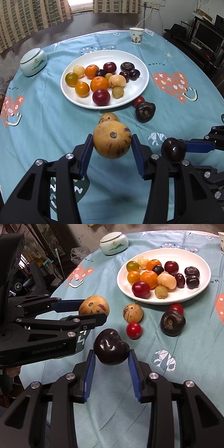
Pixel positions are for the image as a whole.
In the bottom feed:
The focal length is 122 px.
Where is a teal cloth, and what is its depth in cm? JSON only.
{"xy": [213, 351], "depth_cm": 15.4}
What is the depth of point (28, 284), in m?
2.841
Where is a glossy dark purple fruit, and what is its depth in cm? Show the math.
Pixel: (111, 349)
Edge pixels: (98, 334), (122, 362)
Size in pixels = √((122 − 98)² + (362 − 334)²) = 37 px
True size ≈ 3.6 cm
Distance from the camera = focal length × true size / size in pixels = 122 × 3.6 / 37 = 11.9 cm
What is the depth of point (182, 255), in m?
0.288
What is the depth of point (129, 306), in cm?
24.6
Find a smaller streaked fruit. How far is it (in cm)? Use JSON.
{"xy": [132, 313], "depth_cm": 23.4}
